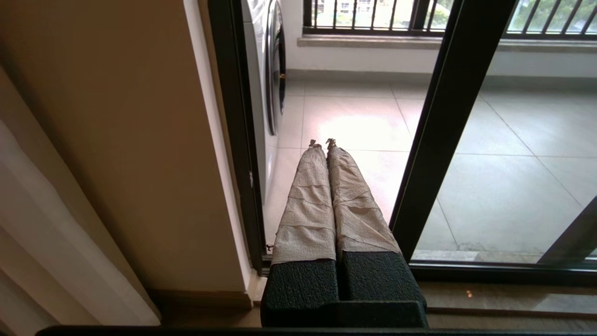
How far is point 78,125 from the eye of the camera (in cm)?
57.6

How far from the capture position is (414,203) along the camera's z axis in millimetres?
760

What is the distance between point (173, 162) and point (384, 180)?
1.14 meters

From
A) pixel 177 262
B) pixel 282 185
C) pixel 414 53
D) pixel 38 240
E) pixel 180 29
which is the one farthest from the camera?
pixel 414 53

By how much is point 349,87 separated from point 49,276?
6.511ft

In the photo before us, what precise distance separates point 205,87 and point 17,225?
46.1cm

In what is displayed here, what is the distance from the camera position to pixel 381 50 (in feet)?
7.27

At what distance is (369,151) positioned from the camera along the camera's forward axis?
1703mm

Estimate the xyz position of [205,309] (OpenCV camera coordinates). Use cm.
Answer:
(-31.5, 47.2, 104.0)

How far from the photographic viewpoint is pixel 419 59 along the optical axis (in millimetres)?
2250

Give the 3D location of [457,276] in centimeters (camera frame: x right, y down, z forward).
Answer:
(56.1, 36.7, 106.1)

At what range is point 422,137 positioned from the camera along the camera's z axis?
631 mm

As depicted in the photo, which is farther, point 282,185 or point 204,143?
point 282,185

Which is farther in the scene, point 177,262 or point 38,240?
point 177,262

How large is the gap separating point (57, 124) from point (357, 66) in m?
2.08

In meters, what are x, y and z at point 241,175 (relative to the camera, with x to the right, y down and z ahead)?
(-0.140, 0.010, 0.759)

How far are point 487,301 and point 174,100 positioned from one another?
3.688ft

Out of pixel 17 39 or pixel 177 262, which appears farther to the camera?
pixel 177 262

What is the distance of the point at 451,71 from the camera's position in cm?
52.9

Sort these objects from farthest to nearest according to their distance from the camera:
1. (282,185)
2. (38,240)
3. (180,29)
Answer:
(282,185)
(38,240)
(180,29)

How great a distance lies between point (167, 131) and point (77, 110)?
164 mm

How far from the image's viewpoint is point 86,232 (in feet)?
2.31

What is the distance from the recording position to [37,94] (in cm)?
53.7
